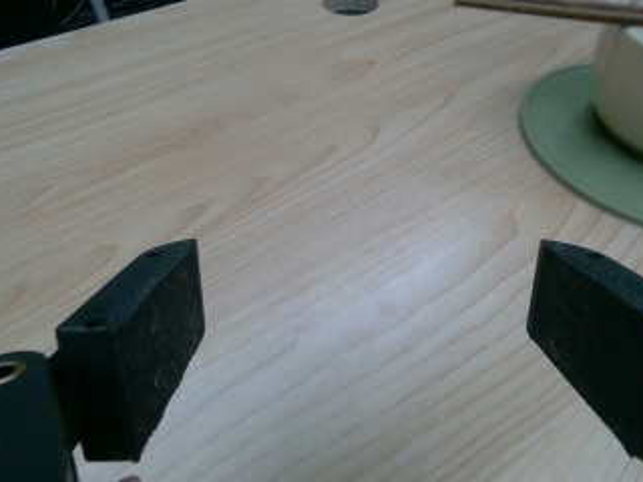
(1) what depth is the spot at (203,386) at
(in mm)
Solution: Around 175 mm
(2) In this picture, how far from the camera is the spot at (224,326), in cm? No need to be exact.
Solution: Around 19 cm
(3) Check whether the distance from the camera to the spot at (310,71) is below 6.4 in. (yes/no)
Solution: No
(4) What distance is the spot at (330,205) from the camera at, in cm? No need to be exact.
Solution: Around 23 cm
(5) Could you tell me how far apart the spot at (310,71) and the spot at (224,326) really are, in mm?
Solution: Around 206 mm
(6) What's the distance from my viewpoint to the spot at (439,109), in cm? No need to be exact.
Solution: Around 29 cm
